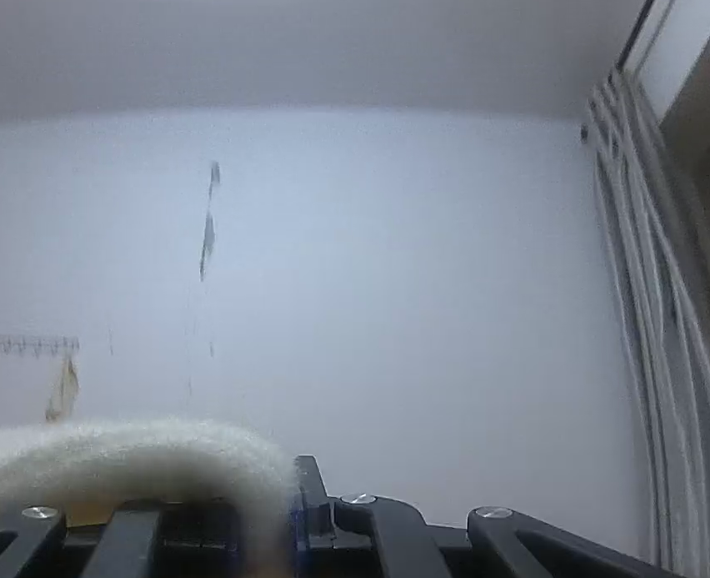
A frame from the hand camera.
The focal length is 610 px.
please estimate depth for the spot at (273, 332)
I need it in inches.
approximately 73.8 inches

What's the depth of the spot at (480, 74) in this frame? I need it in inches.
approximately 85.3 inches

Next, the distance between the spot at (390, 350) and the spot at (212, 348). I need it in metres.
approximately 0.538 metres

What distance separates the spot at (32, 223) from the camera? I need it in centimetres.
approximately 200.7 centimetres

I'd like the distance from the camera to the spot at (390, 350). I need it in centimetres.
approximately 186.7 centimetres

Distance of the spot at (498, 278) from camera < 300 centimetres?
yes

